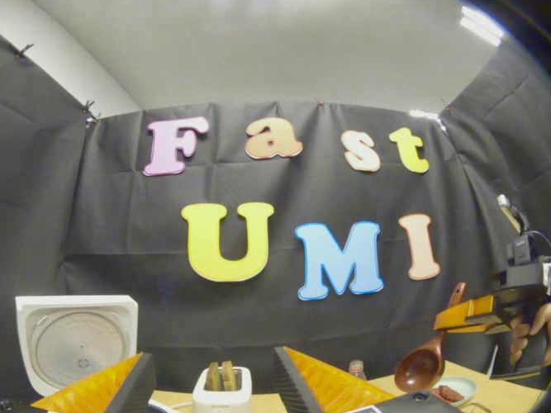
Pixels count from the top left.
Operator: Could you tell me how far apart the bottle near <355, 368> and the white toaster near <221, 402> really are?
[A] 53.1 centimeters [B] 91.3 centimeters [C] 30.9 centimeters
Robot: C
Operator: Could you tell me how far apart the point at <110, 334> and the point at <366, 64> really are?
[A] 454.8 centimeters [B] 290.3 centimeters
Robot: B
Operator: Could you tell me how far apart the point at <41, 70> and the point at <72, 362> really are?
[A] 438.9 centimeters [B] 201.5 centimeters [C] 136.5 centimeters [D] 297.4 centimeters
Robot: C
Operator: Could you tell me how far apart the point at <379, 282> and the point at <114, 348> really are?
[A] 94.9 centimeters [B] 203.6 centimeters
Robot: A
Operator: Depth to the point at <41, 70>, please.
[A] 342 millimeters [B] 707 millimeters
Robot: B
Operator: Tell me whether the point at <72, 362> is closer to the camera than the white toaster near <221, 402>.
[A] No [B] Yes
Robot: B
